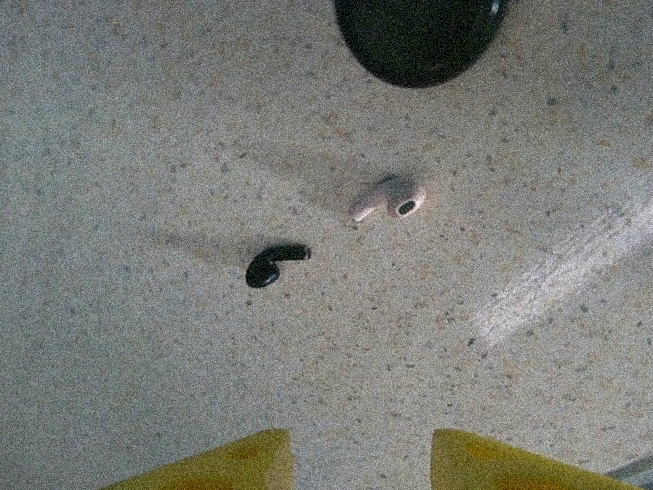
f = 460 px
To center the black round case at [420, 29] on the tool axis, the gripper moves seventeen millimetres right and eighty millimetres up.
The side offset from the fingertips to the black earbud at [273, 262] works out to thirty-nine millimetres left.
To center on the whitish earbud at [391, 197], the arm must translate right.
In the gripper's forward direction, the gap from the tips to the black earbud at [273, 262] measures one hundred twenty-one millimetres.
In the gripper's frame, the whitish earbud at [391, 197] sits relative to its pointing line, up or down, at twenty-seven millimetres up.
